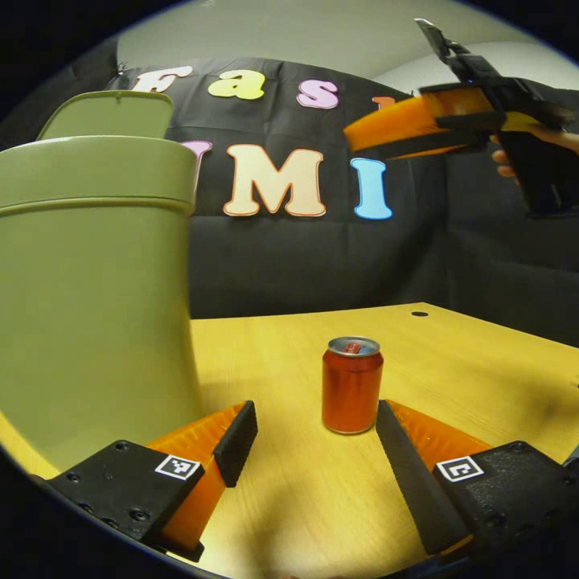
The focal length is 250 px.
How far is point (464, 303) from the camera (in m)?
0.935
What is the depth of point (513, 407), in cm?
23.3
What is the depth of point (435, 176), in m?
0.939
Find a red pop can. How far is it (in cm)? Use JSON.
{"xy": [351, 360], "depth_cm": 20.9}
